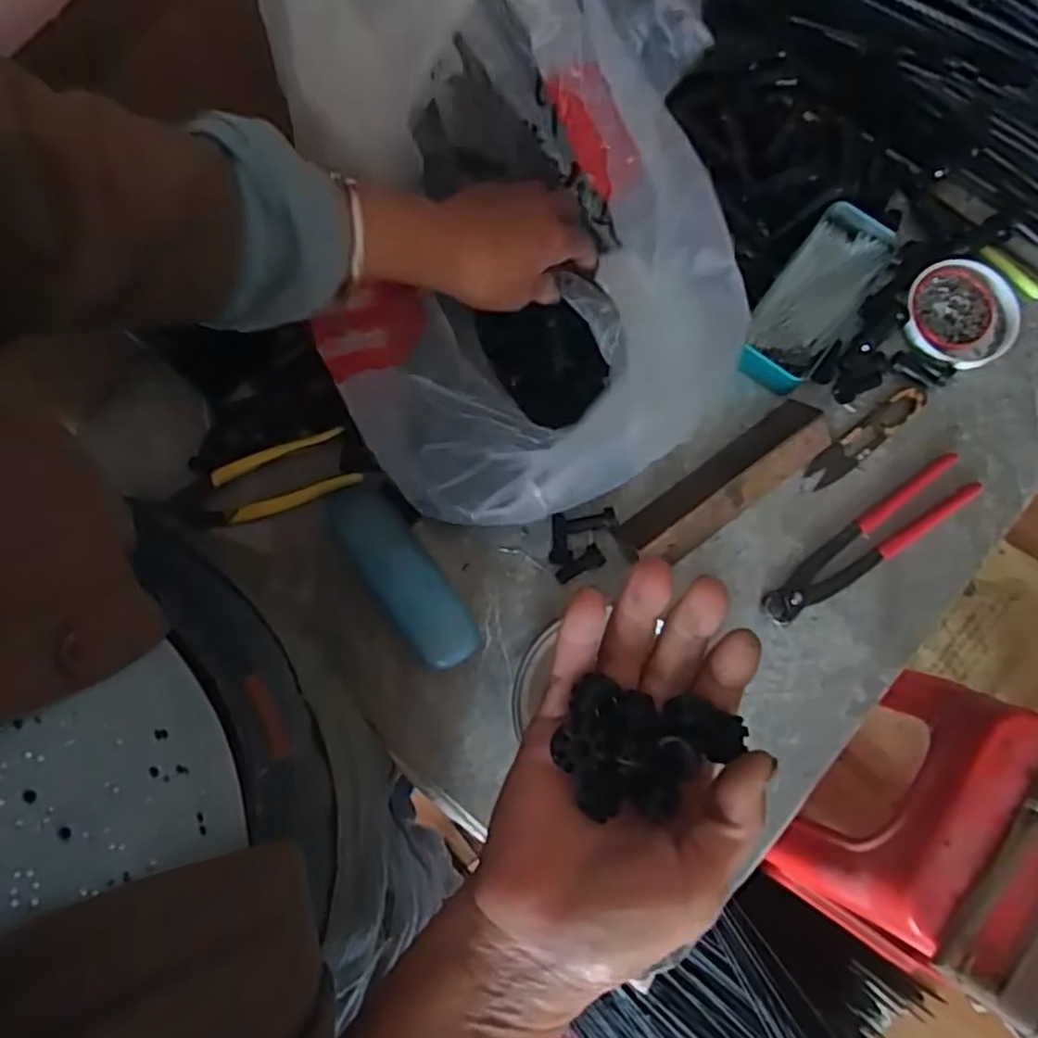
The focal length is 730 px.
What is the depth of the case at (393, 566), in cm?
54.0
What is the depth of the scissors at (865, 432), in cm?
58.0
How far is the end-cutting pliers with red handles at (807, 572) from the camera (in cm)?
56.0
